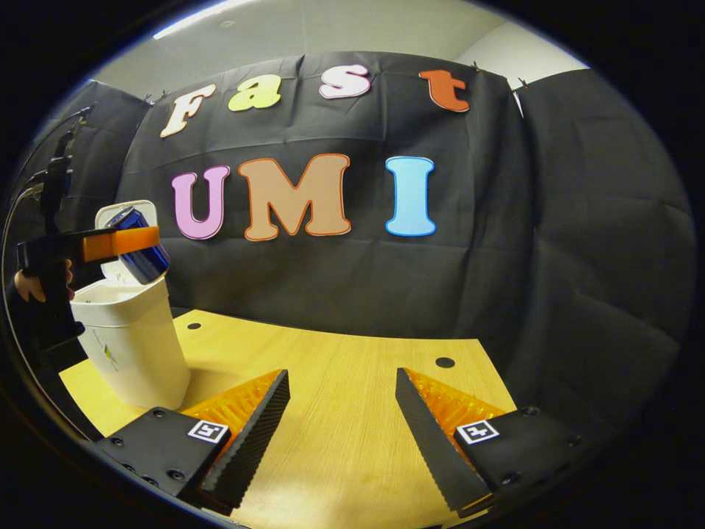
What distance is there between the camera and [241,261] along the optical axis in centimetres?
78.2

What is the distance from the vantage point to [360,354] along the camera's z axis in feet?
1.987

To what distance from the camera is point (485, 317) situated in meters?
0.749

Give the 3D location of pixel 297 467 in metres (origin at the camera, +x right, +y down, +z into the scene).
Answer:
(-0.078, 0.336, 0.224)

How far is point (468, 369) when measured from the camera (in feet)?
1.678

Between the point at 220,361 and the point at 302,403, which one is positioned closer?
the point at 302,403

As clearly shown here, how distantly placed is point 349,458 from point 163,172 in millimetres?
1196

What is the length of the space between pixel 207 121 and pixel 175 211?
439 mm

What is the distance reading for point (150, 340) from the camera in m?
0.281

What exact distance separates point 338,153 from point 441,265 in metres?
0.511

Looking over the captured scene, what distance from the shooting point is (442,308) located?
0.757 meters

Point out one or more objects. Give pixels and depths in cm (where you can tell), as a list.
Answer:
- wooden desk (347, 353): 61.3 cm
- can (145, 264)
- white bin (131, 345)

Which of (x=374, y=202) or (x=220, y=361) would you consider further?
(x=374, y=202)

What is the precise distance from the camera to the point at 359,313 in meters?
0.782

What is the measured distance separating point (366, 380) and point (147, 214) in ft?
2.077

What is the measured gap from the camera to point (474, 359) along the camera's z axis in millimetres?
553

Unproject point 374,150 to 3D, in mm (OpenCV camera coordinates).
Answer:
(74, -409, 685)

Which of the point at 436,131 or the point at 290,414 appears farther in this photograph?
the point at 436,131
